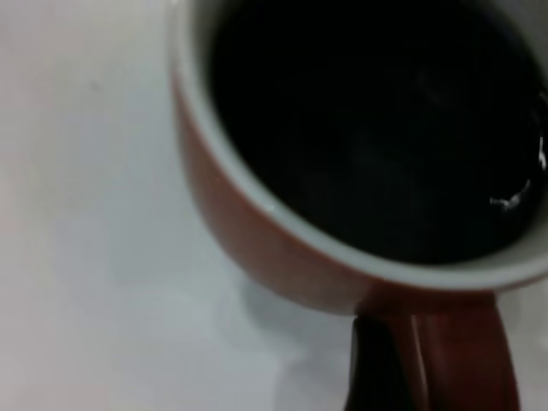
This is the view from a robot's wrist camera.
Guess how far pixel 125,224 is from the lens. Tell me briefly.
From the lens, pixel 125,224 is about 18.3cm away.

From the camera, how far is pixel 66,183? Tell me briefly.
The z-distance from the camera to pixel 66,183 is 18.3cm.

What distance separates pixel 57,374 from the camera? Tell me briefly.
Pixel 57,374 is at a depth of 17.5cm.

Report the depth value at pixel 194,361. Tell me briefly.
The scene depth at pixel 194,361 is 17.9cm.

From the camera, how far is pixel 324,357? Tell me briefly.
In this image, the depth of pixel 324,357 is roughly 18.4cm.

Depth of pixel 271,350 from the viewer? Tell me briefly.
The camera is separated from pixel 271,350 by 18.2cm.

